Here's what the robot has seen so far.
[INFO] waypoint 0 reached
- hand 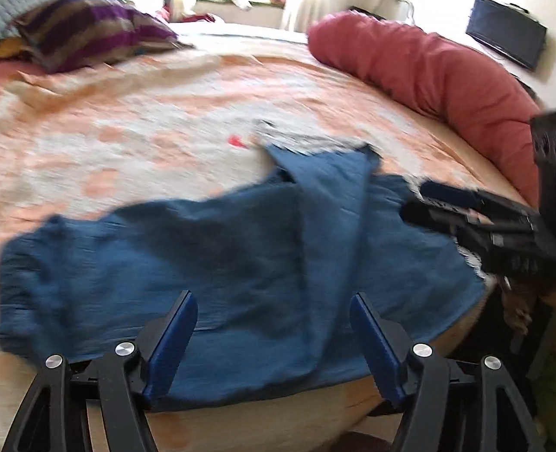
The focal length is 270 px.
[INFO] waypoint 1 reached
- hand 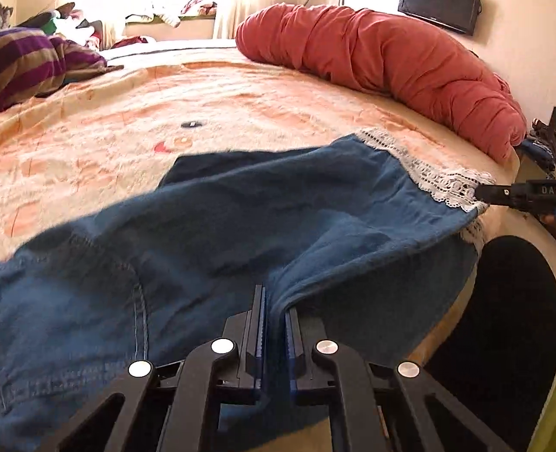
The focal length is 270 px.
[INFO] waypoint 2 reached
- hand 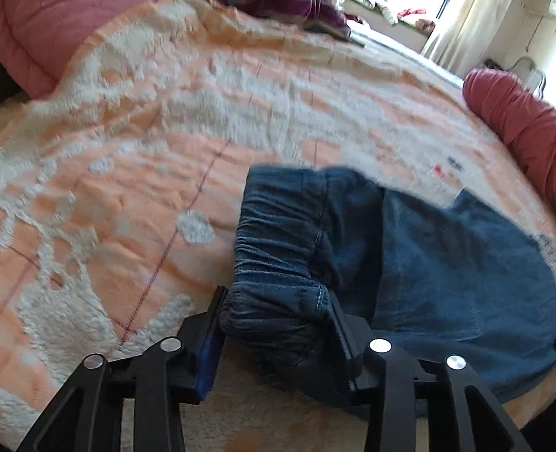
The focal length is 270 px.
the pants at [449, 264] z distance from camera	16.1 cm
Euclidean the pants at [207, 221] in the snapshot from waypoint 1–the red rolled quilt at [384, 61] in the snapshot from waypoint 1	77.0 cm
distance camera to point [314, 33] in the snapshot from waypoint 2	63.4 cm
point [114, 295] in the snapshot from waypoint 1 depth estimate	11.9 cm
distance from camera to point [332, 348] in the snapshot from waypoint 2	8.6 cm
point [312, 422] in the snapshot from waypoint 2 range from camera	10.0 cm
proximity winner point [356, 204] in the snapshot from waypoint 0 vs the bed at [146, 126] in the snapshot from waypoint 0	point [356, 204] in the snapshot from waypoint 0
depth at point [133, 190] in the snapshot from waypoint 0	25.3 cm
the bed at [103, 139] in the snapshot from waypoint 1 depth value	30.5 cm
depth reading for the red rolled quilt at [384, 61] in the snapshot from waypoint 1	63.5 cm
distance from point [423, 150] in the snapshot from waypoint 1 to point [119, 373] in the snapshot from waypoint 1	49.3 cm
